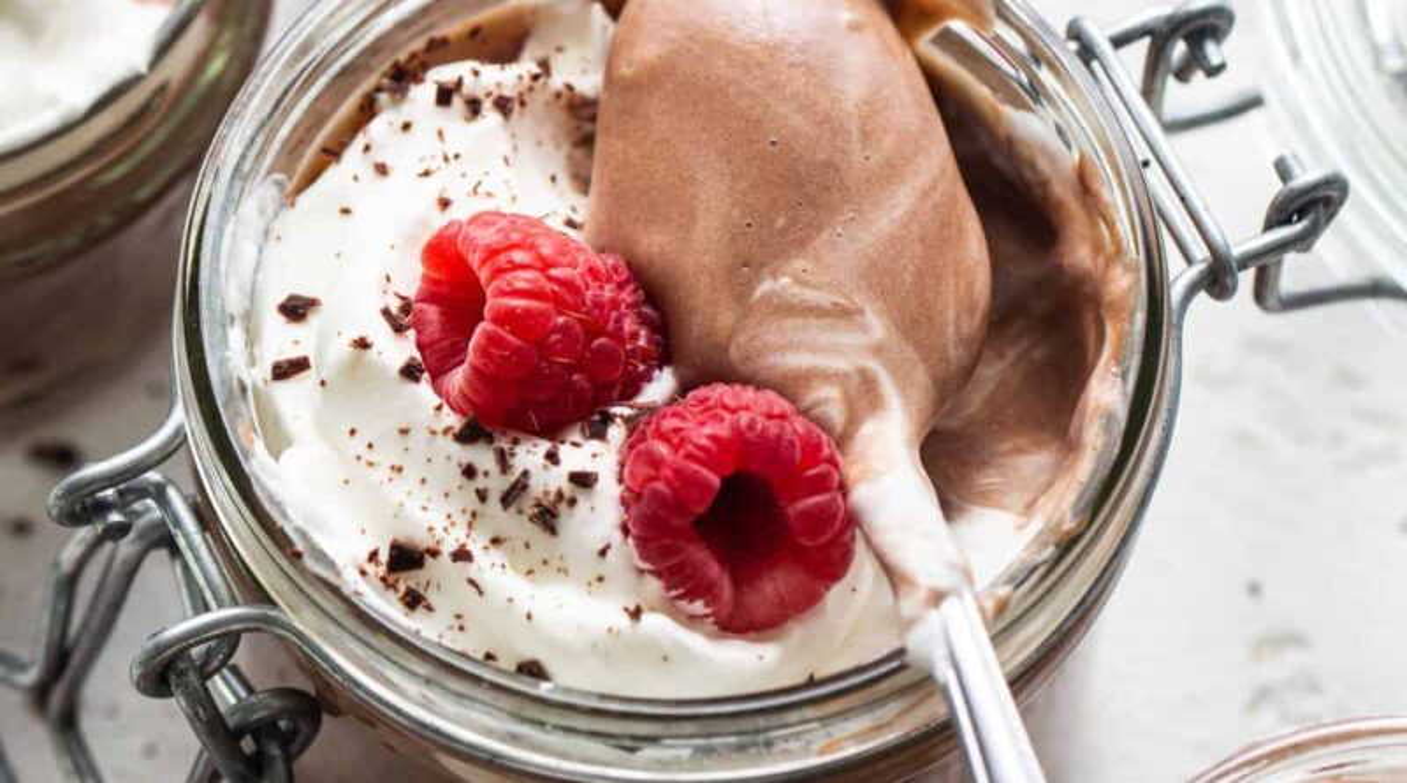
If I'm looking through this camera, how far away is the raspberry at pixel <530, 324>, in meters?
It's roughly 0.23 m from the lens.
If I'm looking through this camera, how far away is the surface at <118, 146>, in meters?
It's roughly 0.29 m from the lens.
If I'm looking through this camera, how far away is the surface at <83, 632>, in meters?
It's roughly 0.30 m from the lens.
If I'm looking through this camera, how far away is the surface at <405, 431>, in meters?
It's roughly 0.24 m from the lens.
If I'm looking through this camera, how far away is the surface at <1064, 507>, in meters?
It's roughly 0.24 m from the lens.
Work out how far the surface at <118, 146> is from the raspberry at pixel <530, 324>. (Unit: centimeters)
About 8 cm.
